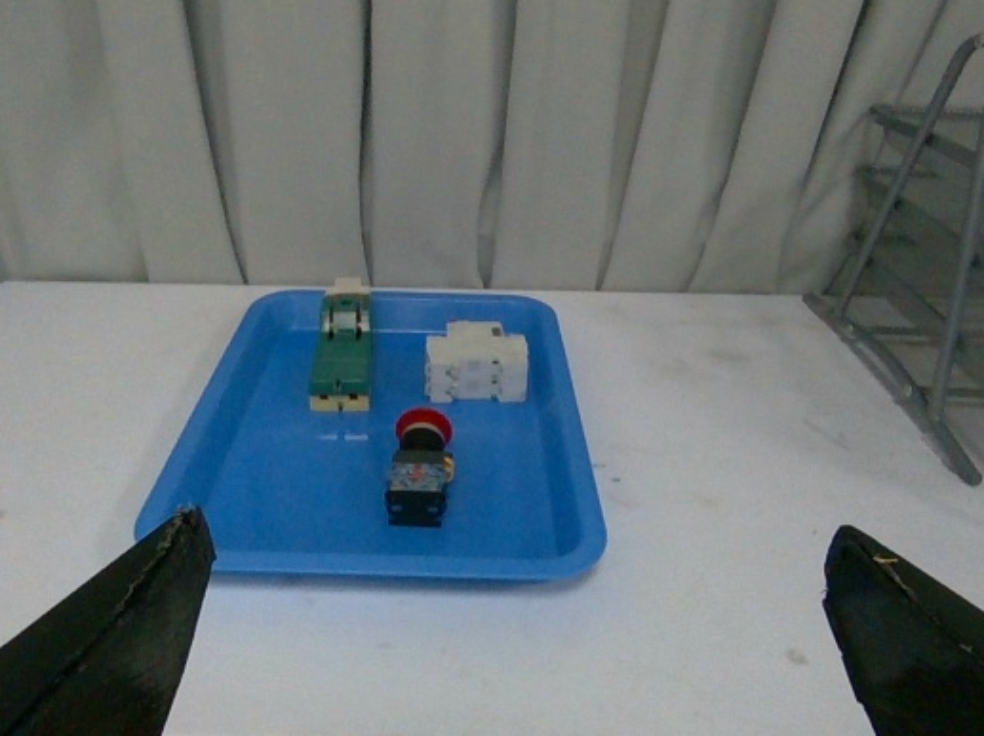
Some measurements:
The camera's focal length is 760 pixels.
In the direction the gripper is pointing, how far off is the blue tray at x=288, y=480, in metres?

0.322 metres

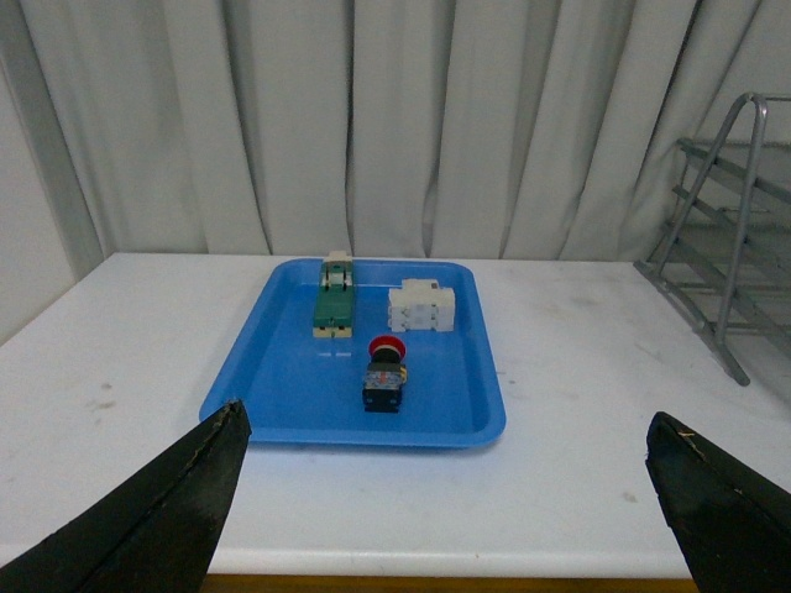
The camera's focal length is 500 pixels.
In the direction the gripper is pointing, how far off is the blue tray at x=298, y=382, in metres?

0.322 metres

